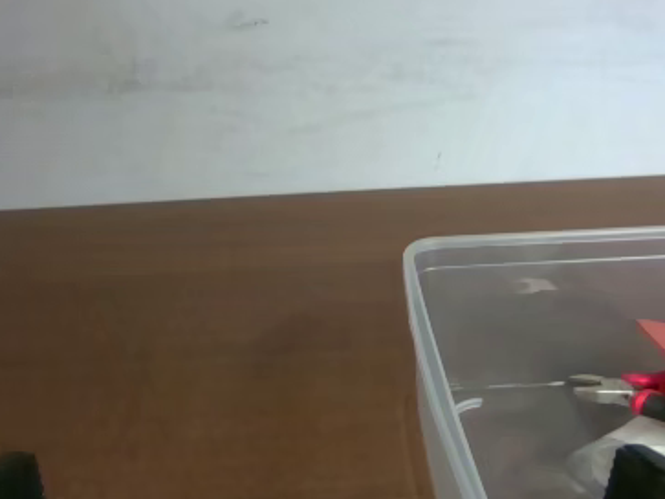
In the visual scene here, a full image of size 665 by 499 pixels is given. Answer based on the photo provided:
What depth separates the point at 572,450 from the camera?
0.315m

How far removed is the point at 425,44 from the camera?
1.886 feet

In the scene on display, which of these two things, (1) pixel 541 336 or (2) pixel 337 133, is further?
(2) pixel 337 133

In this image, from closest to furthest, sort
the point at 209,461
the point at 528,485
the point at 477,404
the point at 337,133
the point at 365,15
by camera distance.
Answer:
the point at 528,485 → the point at 209,461 → the point at 477,404 → the point at 365,15 → the point at 337,133

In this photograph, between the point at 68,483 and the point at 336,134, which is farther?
the point at 336,134

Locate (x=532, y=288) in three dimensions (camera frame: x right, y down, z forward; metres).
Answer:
(0.107, 0.021, 0.320)

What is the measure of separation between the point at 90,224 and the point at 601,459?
0.500 m

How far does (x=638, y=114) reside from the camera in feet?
2.009

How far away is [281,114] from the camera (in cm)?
60.0

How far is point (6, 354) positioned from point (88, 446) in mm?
124

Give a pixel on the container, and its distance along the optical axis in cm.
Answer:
(442,419), 20.4 cm

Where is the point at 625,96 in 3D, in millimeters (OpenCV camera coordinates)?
(296, -154, 603)

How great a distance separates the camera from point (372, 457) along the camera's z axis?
1.035 feet

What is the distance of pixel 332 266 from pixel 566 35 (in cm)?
32.3

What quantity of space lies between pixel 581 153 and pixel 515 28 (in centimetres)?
15.2

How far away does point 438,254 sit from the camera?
0.305 meters

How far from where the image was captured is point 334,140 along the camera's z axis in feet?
2.013

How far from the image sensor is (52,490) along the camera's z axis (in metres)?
0.303
